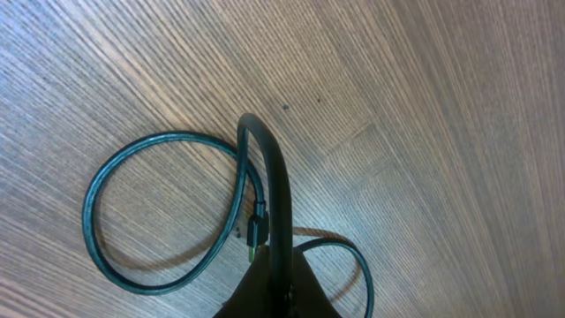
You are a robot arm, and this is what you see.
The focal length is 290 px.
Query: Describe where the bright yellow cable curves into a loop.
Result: The looped cable is dark, not bright yellow.
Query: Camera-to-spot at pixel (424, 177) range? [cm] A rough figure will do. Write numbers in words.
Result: twenty-two centimetres
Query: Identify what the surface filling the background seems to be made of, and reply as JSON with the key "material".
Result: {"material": "wood or wood-look laminate"}
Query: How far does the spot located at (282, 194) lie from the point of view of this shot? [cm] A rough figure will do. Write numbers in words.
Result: seven centimetres
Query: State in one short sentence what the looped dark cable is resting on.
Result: The looped dark cable is resting on a brown, wood-grained surface.
